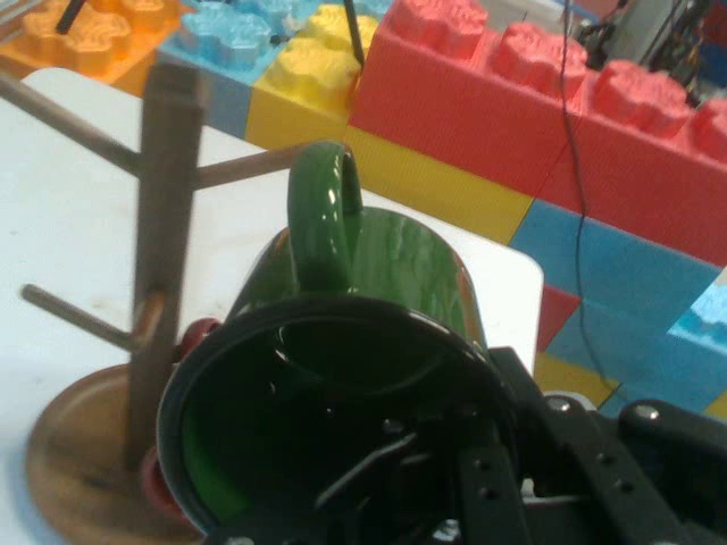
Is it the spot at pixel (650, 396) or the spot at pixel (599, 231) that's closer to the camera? the spot at pixel (599, 231)
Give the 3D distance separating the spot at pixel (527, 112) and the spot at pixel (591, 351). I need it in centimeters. 45.9 cm
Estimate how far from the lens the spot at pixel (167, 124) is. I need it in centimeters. 26.2 cm
